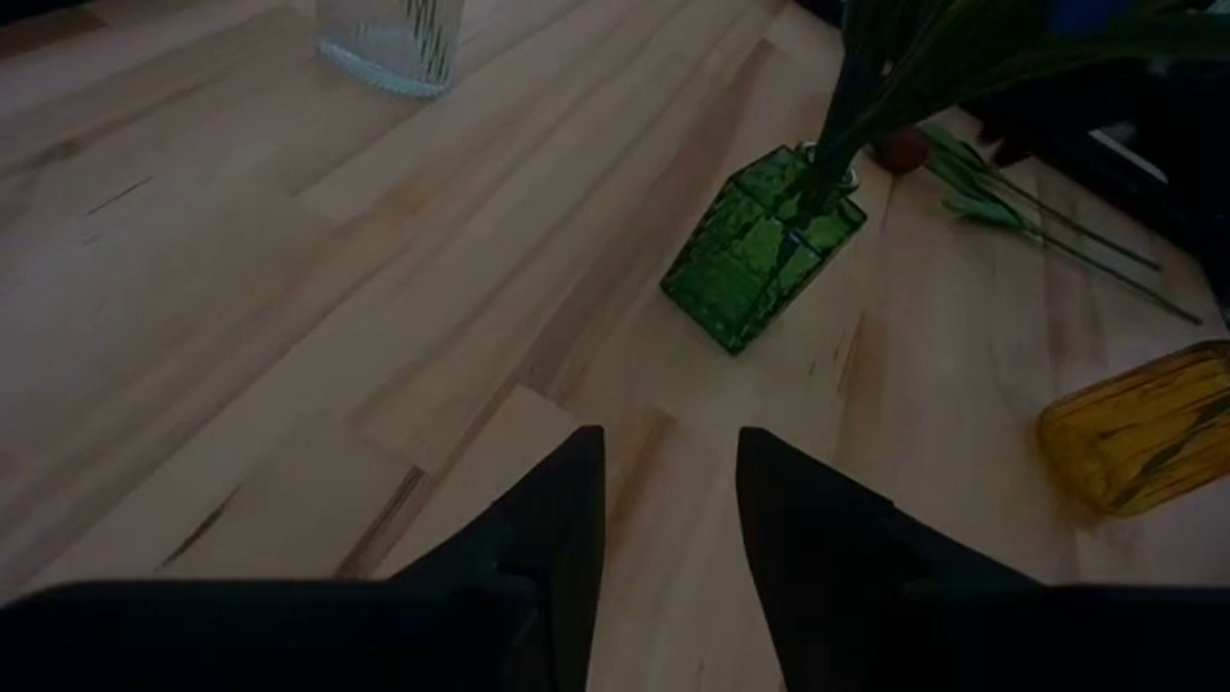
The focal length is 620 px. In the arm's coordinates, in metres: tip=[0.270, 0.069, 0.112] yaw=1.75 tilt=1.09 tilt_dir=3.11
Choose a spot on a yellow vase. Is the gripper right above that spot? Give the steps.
Yellow vase: at (1134, 433)
Where the gripper would land: (515, 638)
Error right in the image ~ 0.295 m
Error up in the image ~ 0.113 m
Image right, in the arm's axes = (cos(yaw), sin(yaw)) = (cos(1.75), sin(1.75)) = (-0.178, 0.984)
Image up, in the arm's axes = (-sin(yaw), cos(yaw)) = (-0.984, -0.178)
Move = error right * image right + error up * image up = 0.295 * (-0.178, 0.984) + 0.113 * (-0.984, -0.178) = (-0.164, 0.270) m
New position = tip + move = (0.270, 0.069) + (-0.164, 0.270) = (0.106, 0.339) m
Length of the move = sqrt((-0.164)**2 + 0.270**2) = 0.316 m
Lined up (within 0.02 m)? 0.316 >= 0.02, so no
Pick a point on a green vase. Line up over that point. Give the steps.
Green vase: at (758, 250)
Where the gripper would land: (515, 638)
Error right in the image ~ 0.073 m
Error up in the image ~ 0.146 m
Image right, in the arm's axes = (cos(yaw), sin(yaw)) = (cos(1.75), sin(1.75)) = (-0.178, 0.984)
Image up, in the arm's axes = (-sin(yaw), cos(yaw)) = (-0.984, -0.178)
Move = error right * image right + error up * image up = 0.073 * (-0.178, 0.984) + 0.146 * (-0.984, -0.178) = (-0.157, 0.046) m
New position = tip + move = (0.270, 0.069) + (-0.157, 0.046) = (0.113, 0.115) m
Length of the move = sqrt((-0.157)**2 + 0.046**2) = 0.164 m
Lined up already (within 0.02 m)? 0.164 >= 0.02, so no
